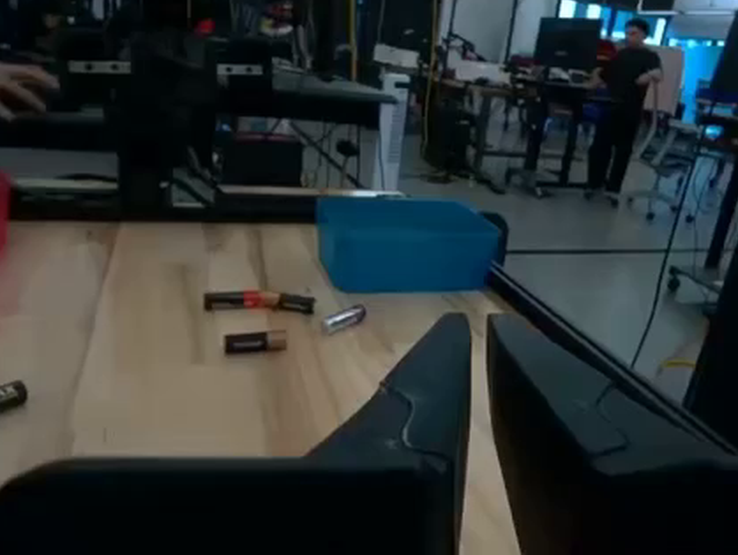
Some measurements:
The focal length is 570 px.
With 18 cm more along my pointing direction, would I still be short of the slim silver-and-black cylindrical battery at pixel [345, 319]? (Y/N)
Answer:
Y.
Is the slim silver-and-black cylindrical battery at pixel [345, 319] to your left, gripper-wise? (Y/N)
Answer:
Y.
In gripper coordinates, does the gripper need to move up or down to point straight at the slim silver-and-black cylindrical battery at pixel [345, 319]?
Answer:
Down.
